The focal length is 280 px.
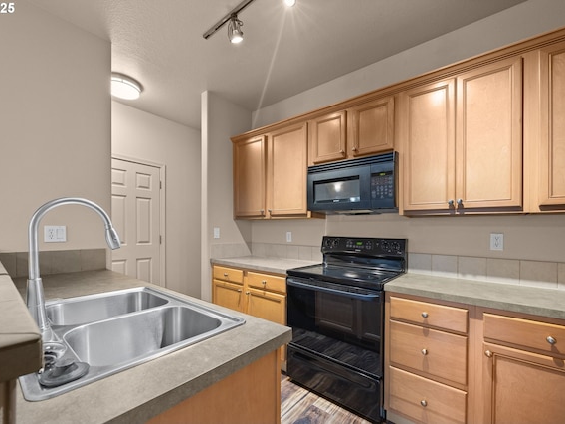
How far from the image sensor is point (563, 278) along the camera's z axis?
1.62m

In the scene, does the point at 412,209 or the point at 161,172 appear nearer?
the point at 412,209

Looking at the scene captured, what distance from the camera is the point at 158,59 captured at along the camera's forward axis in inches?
98.4

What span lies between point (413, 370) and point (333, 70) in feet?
8.25

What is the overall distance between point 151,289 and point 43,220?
1.11 metres

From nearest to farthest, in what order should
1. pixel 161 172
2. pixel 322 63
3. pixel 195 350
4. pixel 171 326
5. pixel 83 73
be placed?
1. pixel 195 350
2. pixel 171 326
3. pixel 83 73
4. pixel 322 63
5. pixel 161 172

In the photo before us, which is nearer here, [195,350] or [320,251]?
[195,350]

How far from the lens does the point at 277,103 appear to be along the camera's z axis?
3.35 metres

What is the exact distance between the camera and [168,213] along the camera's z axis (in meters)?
3.99

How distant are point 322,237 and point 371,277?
866 millimetres

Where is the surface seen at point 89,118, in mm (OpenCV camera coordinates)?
(-1419, -684, 2082)

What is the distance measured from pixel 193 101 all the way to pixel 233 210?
4.57ft

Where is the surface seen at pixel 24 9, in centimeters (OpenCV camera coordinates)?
(-167, -131, 185)

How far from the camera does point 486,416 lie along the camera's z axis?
142 cm

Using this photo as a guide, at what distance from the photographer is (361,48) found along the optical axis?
230cm

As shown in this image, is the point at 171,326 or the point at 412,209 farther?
the point at 412,209

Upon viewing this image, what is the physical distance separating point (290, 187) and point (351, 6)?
4.86 ft

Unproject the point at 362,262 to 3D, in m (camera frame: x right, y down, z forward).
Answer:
(0.69, 0.43, 2.38)

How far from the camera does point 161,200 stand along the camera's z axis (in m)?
3.92

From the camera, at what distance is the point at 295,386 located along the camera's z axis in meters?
2.21

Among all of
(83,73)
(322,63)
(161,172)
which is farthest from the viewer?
(161,172)

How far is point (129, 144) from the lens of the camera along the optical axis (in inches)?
141

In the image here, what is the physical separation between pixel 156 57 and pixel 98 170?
1131mm
